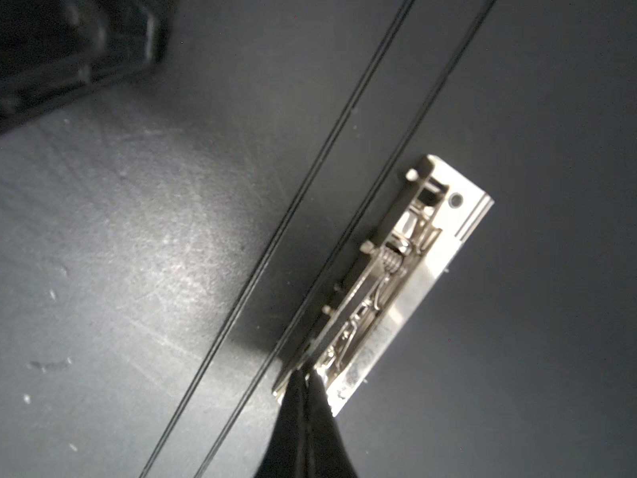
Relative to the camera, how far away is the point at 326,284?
0.308 feet

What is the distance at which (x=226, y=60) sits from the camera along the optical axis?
0.232 ft

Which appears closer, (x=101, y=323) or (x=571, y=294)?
(x=101, y=323)

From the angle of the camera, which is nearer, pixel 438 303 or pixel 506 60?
pixel 506 60

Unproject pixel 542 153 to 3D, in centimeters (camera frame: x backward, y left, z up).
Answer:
(-9.0, -7.3, 2.6)

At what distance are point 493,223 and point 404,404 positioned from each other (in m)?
0.08

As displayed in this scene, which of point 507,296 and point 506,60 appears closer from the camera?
point 506,60

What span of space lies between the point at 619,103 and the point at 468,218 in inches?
2.28

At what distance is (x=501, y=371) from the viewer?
11.6 cm

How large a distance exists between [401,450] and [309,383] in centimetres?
6.9

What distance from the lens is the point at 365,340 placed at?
97mm

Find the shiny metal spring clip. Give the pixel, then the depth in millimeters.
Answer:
[401,273], 91 millimeters

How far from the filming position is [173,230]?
8.2 centimetres

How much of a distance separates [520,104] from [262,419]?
0.14 meters

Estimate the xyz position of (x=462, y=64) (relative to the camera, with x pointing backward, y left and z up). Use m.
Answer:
(-0.079, -0.042, 0.048)

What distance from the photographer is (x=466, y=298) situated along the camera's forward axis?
4.05 inches

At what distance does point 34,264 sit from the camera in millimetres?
79

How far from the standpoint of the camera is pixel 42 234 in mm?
77
